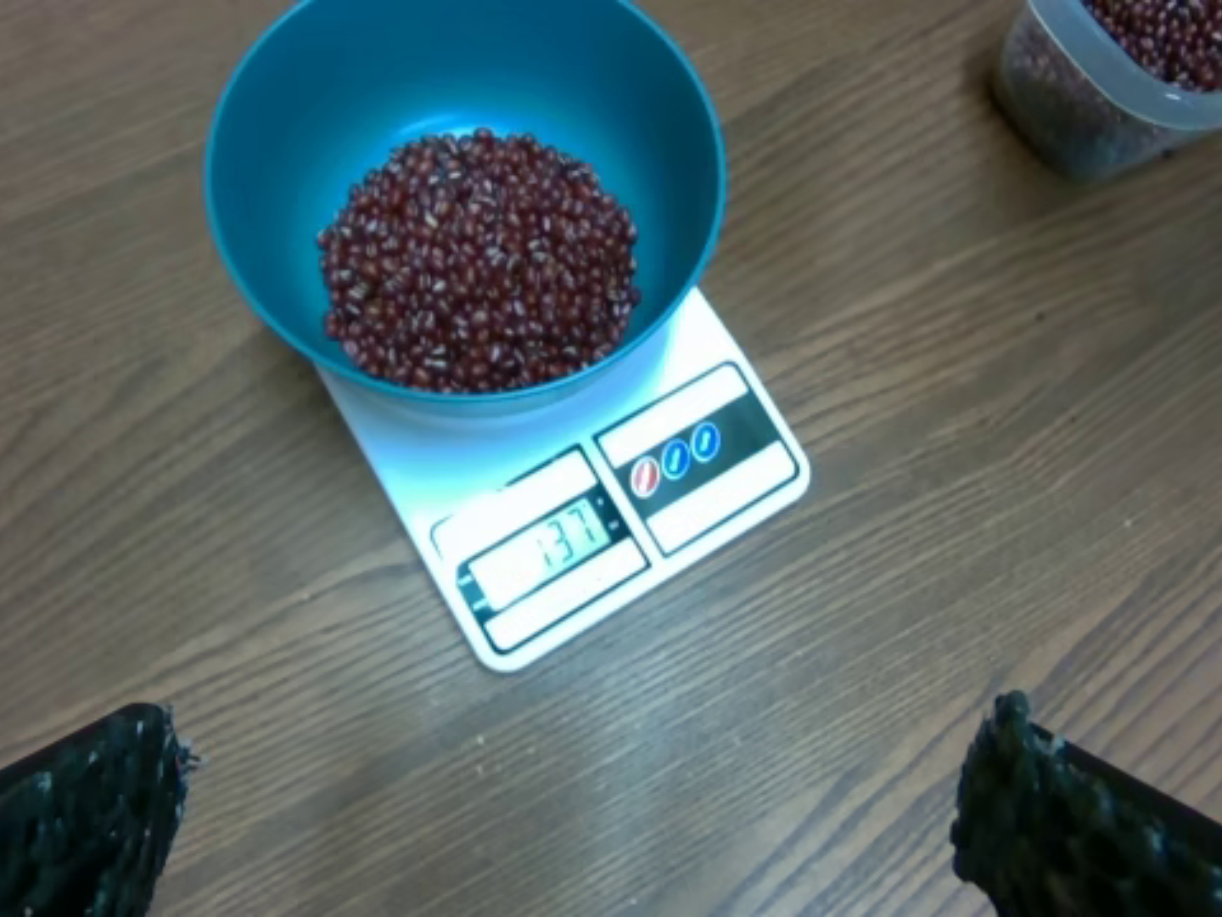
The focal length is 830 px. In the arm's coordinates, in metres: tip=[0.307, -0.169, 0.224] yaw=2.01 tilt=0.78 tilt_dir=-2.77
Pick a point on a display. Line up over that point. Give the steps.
Display: at (543, 541)
Going straight down, the gripper lands at: (542, 739)
Gap right in the image ≈ -0.002 m
Gap up in the image ≈ 0.073 m
Image right, in the arm's axes = (cos(yaw), sin(yaw)) = (cos(2.01), sin(2.01)) = (-0.425, 0.905)
Image up, in the arm's axes = (-sin(yaw), cos(yaw)) = (-0.905, -0.425)
Move = gap right × image right + gap up × image up = -0.002 × (-0.425, 0.905) + 0.073 × (-0.905, -0.425) = (-0.065, -0.033) m
Goal = tip + move = (0.307, -0.169) + (-0.065, -0.033) = (0.242, -0.202) m
Length of the move = √((-0.065)² + (-0.033)²) = 0.073 m
Already lined up (within 0.02 m)? 0.073 ≥ 0.02, so no
